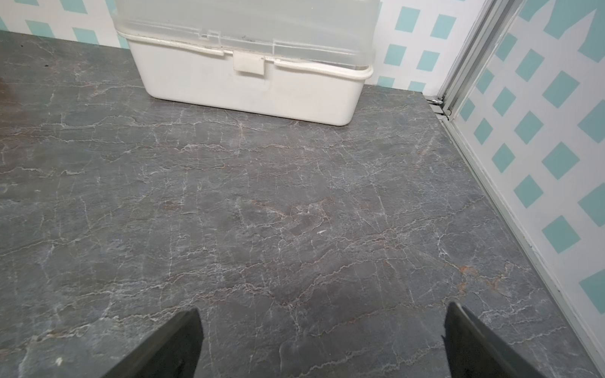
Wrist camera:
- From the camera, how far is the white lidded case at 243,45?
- ~26cm
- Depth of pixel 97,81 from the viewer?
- ~33cm
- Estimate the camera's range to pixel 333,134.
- ~32cm
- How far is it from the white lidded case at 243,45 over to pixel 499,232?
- ~32cm
